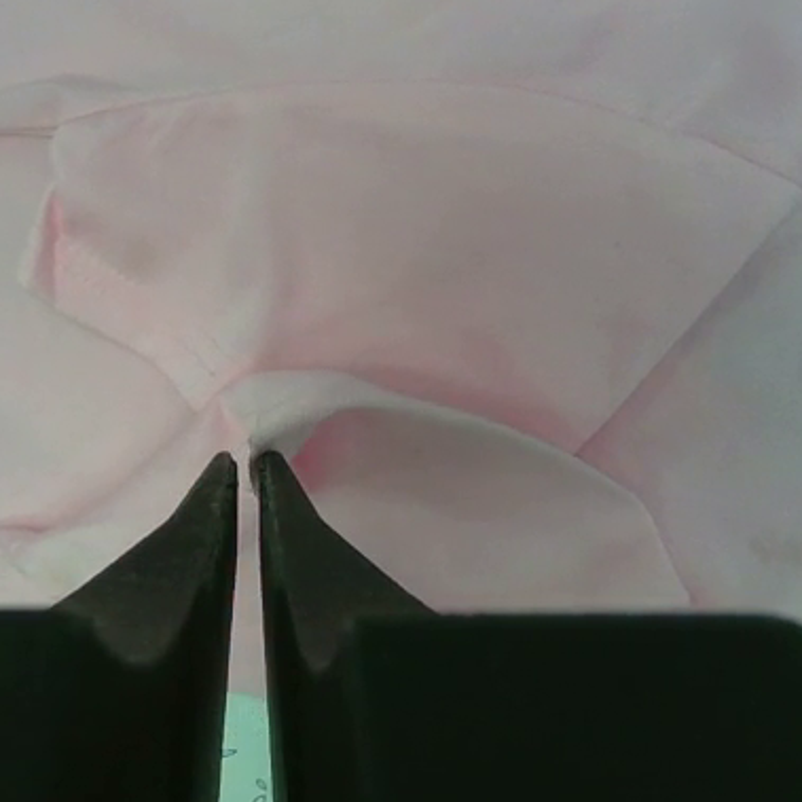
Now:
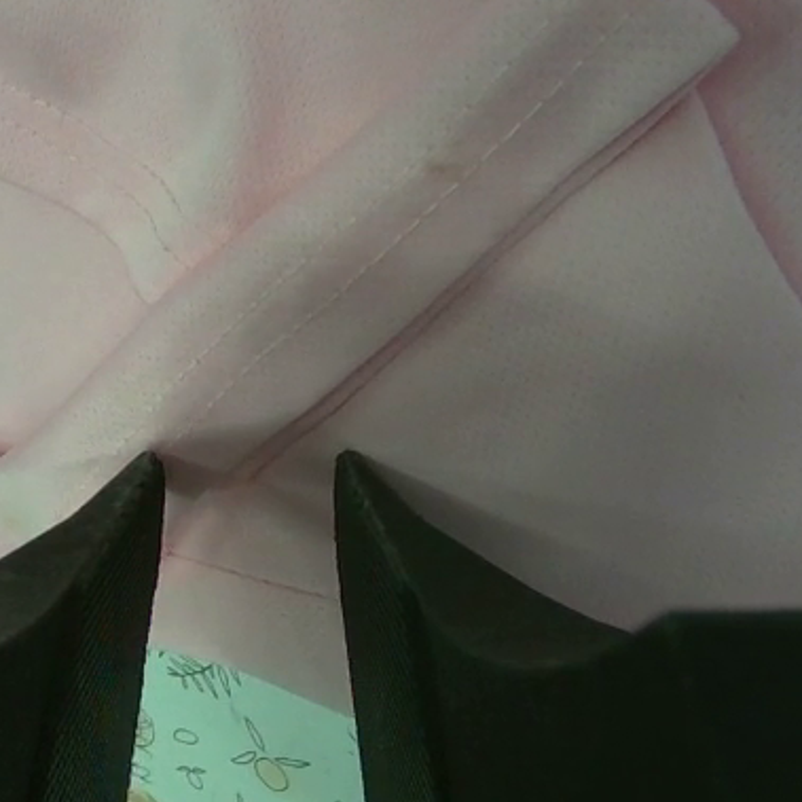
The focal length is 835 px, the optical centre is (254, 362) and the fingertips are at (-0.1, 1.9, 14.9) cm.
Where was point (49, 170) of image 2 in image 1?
[121, 320]
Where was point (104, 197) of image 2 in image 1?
[160, 341]
